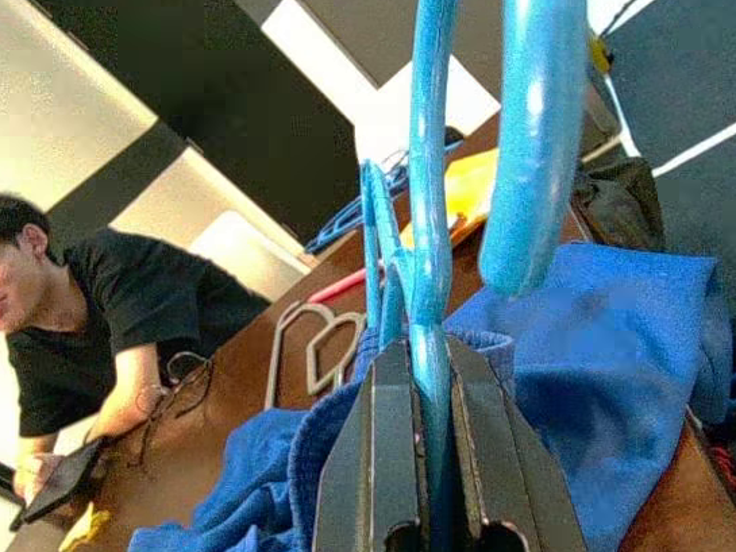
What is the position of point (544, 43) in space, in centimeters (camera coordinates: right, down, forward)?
(1.9, -2.6, 6.0)

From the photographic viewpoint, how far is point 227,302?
3.614 ft

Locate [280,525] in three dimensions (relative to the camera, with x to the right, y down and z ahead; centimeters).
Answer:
(-4.9, 14.0, 30.6)

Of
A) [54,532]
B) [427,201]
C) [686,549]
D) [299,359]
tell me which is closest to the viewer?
[427,201]

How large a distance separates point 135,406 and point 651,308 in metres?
0.814

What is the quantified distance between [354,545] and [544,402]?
0.176 metres

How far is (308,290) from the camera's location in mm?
650

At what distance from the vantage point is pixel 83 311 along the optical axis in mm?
995

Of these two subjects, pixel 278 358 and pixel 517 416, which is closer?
pixel 517 416

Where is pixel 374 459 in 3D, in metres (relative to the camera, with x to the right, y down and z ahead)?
(0.001, 0.024, 0.072)

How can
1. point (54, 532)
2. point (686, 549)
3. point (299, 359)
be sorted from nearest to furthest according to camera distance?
point (686, 549) → point (299, 359) → point (54, 532)

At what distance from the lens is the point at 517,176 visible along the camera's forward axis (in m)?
0.062

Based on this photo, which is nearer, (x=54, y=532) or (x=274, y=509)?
(x=274, y=509)

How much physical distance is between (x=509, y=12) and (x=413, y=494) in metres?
0.059

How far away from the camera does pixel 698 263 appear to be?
23.5 centimetres

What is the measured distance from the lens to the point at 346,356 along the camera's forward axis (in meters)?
0.423

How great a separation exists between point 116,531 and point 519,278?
669 mm

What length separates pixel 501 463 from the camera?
71 mm

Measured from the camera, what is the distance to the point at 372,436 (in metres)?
0.075

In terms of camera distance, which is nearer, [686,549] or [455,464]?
[455,464]

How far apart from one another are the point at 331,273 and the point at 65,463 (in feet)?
1.997

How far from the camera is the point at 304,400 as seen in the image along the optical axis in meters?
0.444

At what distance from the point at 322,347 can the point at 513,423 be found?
1.379ft
